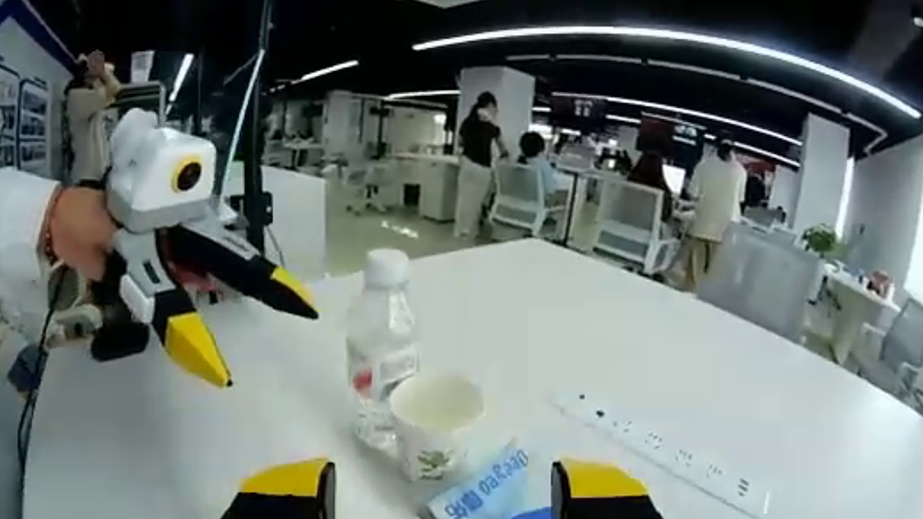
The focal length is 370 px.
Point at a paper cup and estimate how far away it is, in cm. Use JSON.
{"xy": [436, 406], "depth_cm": 26.8}
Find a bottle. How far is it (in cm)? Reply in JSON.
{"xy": [381, 317], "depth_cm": 27.3}
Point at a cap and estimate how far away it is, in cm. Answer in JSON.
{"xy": [388, 264], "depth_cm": 26.6}
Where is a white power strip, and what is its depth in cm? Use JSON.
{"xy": [704, 472], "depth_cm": 28.1}
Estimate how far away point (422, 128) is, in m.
5.13
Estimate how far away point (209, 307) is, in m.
0.52
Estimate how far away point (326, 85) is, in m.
4.77
